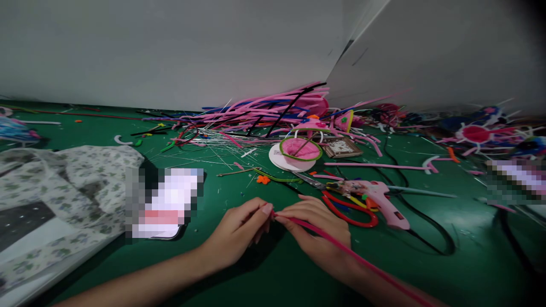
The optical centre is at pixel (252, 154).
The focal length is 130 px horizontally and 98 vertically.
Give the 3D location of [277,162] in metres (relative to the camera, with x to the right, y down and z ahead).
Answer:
(0.063, 0.026, 0.331)

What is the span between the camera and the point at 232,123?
0.428 metres

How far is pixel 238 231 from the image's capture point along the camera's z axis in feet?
0.523

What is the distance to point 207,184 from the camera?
284mm

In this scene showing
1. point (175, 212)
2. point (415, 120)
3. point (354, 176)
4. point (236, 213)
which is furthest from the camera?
point (415, 120)

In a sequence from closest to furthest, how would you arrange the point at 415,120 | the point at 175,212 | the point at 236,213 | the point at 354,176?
1. the point at 236,213
2. the point at 175,212
3. the point at 354,176
4. the point at 415,120

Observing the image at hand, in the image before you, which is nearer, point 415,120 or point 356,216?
point 356,216

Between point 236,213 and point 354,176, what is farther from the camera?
point 354,176

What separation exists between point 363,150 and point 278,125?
10.99 inches

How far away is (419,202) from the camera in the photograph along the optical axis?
0.942 ft

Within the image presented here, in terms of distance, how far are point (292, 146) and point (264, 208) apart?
225 millimetres

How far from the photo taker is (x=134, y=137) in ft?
1.222

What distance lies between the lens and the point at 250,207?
0.186m

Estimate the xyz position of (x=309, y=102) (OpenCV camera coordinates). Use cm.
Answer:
(19.1, -22.9, 44.2)

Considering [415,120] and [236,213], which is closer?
[236,213]

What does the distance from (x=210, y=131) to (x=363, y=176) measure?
439mm

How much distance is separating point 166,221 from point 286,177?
9.91 inches

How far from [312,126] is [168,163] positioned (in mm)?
379

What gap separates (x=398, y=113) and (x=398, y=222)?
22.64 inches

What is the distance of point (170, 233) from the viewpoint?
20.9 cm

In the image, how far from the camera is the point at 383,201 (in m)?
0.249

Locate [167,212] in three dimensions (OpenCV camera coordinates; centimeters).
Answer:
(-14.9, 13.4, 23.2)

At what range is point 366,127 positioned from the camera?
1.673 feet
